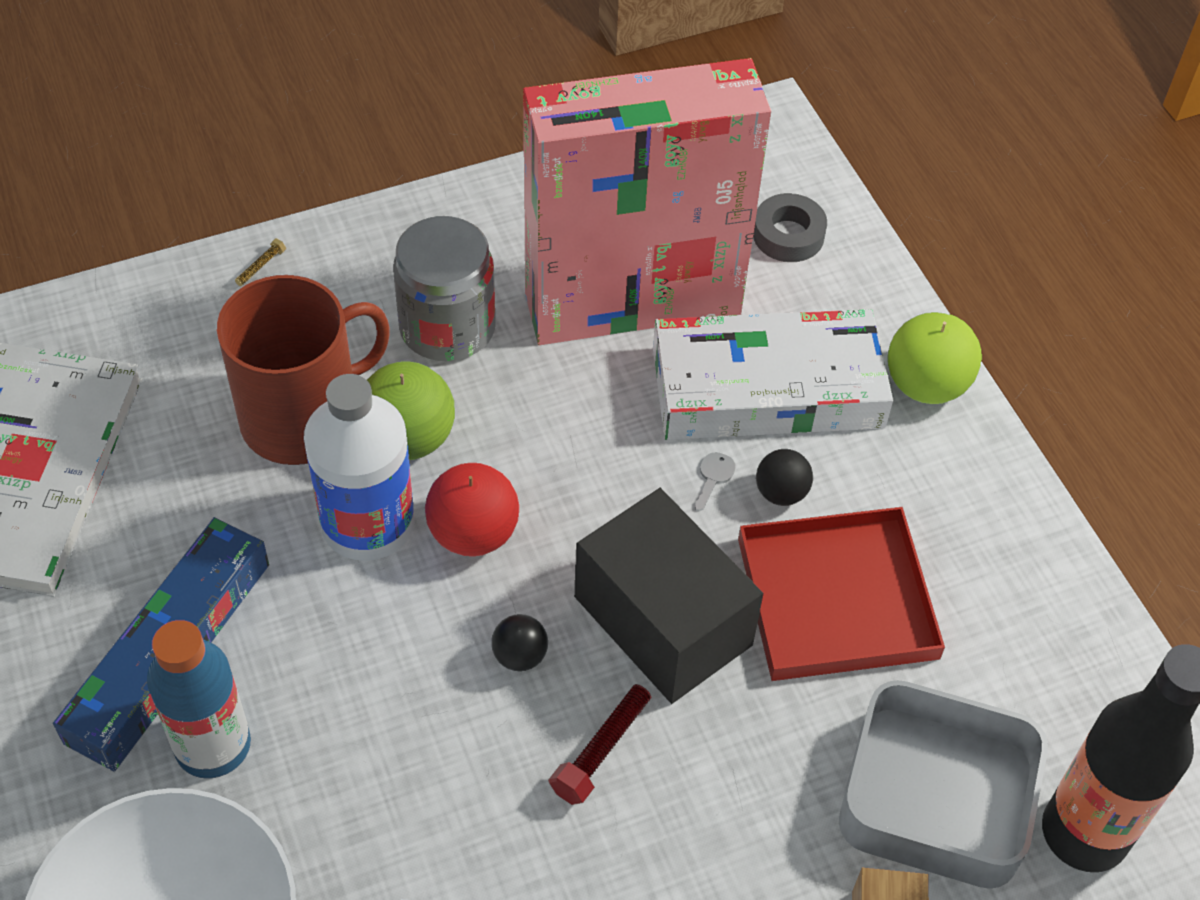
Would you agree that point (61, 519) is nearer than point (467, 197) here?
Yes

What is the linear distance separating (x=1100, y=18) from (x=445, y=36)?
1.060m

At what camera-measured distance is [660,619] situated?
118.3cm

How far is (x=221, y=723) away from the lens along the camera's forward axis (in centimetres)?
113.9

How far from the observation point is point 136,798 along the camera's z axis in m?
1.122

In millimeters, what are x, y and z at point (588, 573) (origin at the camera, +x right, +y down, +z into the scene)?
(-8, 86, 1228)

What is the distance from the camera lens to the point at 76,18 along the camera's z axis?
9.184ft

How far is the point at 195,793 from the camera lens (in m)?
1.125

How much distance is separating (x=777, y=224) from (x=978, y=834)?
55.4 cm

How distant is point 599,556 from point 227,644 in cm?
27.3

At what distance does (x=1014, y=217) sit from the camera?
261.3 cm

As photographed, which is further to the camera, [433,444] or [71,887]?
[433,444]

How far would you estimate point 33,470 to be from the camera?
1.306 m

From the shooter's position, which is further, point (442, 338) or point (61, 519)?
point (442, 338)

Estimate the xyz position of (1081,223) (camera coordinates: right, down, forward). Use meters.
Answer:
(0.711, -0.334, 2.610)

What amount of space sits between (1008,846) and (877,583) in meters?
0.213

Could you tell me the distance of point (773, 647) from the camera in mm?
1256
